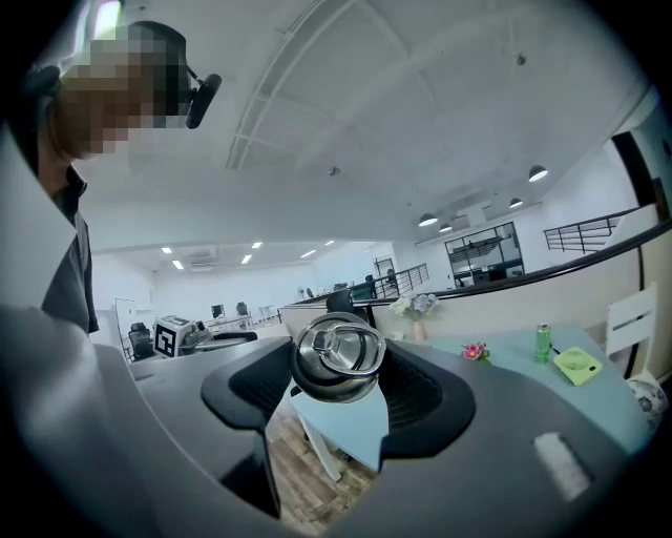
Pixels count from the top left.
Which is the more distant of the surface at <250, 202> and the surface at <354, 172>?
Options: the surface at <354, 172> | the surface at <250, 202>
the surface at <354, 172>
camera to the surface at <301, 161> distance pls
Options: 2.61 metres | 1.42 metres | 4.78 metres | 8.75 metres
2.61 metres
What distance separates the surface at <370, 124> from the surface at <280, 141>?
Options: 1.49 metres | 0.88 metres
1.49 metres
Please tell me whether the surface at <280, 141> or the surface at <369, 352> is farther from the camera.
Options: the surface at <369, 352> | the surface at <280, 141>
the surface at <280, 141>
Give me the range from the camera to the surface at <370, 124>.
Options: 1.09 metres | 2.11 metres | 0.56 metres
2.11 metres
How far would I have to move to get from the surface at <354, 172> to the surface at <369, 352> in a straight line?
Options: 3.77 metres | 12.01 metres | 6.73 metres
3.77 metres
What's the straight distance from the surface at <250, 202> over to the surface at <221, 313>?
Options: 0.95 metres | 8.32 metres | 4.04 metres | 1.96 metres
4.04 metres
